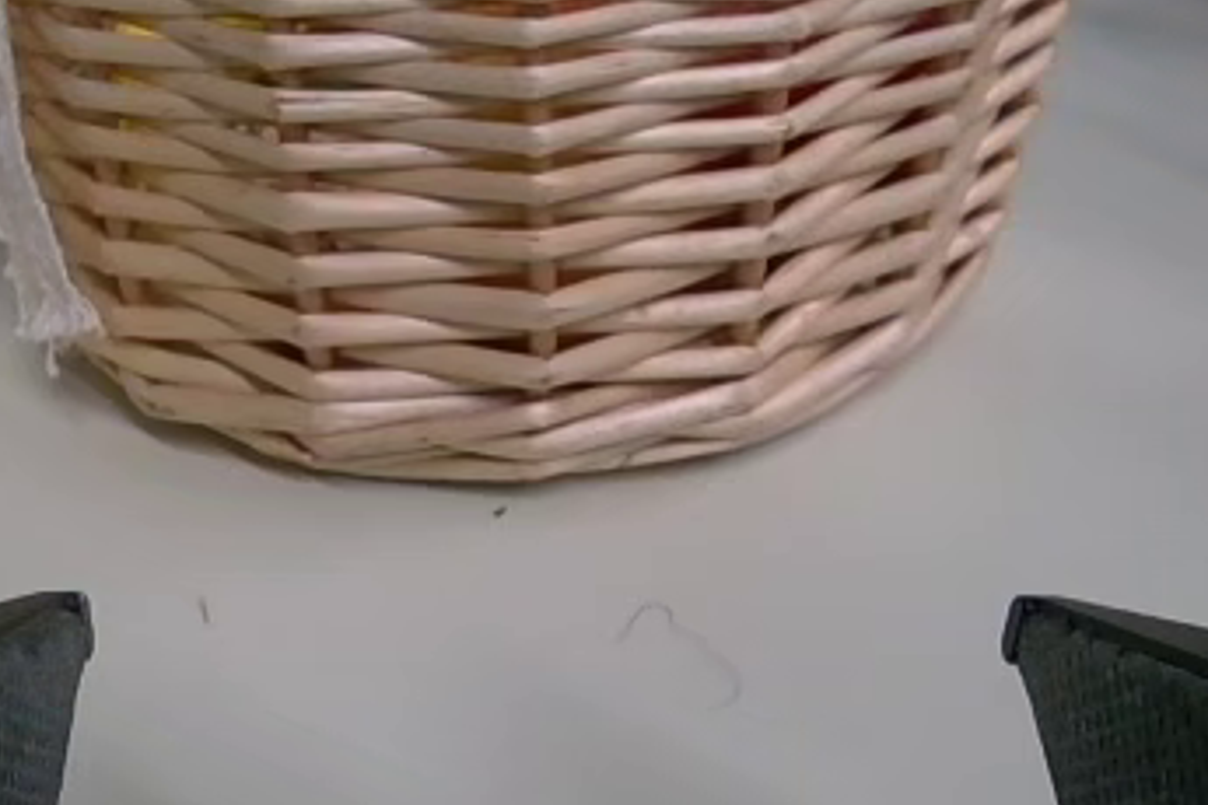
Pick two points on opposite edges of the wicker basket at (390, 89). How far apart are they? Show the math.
Real size ≈ 15.6 cm
Edge pixels: (22, 89), (1038, 89)
Apparent size = 1038 - 22 = 1016 px
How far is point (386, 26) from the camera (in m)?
0.172
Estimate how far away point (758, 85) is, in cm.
17.9
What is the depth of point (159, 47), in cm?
18.2
